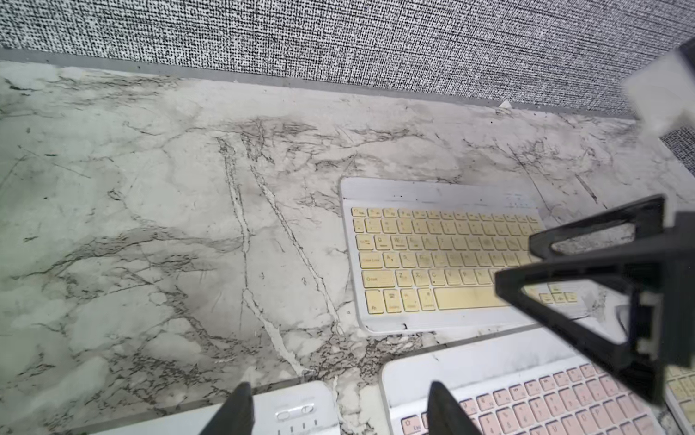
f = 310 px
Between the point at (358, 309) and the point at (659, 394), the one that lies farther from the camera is the point at (358, 309).
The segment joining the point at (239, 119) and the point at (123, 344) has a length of 0.213 metres.
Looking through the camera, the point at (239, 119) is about 0.317 metres away.
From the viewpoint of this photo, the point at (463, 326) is 0.271 metres away.
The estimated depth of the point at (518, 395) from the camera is 0.254 metres.
